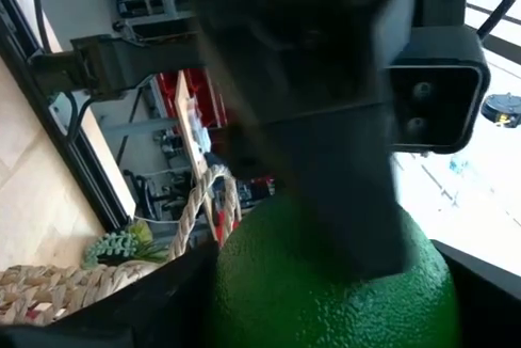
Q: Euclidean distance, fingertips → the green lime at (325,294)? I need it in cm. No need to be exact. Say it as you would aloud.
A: four centimetres
